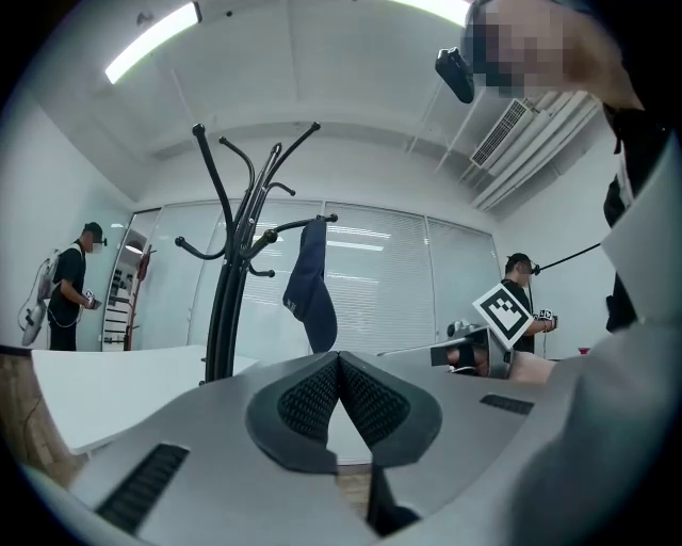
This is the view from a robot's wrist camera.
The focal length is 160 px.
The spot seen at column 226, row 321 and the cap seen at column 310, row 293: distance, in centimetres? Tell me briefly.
It's about 15 centimeters.
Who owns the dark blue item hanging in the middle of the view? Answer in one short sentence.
I can't tell who owns it from this photo.
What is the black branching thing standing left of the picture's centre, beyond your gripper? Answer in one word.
Rack
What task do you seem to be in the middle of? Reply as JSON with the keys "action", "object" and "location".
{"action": "hanging up or taking down", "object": "dark blue cap", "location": "black coat rack"}
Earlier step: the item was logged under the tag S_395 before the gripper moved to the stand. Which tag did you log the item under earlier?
Tag S_395
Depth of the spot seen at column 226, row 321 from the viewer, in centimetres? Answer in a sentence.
The camera is 23 centimeters from the spot seen at column 226, row 321.
